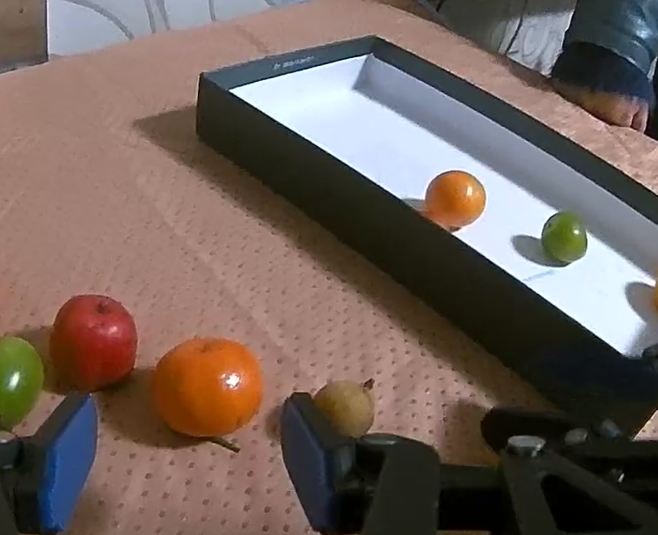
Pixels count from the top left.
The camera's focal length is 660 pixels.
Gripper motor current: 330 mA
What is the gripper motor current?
330 mA
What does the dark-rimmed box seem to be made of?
Cardboard, by the look of it
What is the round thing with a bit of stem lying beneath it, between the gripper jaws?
It looks like an orange or a mandarin.
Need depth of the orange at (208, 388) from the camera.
214 mm
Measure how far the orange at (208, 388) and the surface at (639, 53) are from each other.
551 mm
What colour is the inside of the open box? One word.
White
